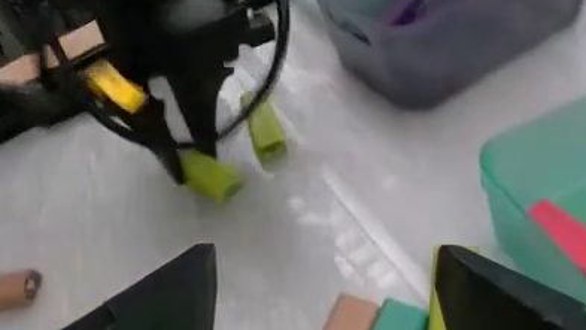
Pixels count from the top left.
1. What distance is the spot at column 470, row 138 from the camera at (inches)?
Roughly 13.6 in from the viewpoint.
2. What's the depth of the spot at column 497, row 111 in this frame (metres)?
Around 0.355 m.
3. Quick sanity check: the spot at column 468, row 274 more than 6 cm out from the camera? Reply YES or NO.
YES.
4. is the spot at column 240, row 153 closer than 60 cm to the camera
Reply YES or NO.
YES.
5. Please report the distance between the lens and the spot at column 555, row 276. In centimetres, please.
Estimated at 24.2 cm.
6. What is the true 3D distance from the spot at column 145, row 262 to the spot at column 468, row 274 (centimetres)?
It's about 29.9 cm.
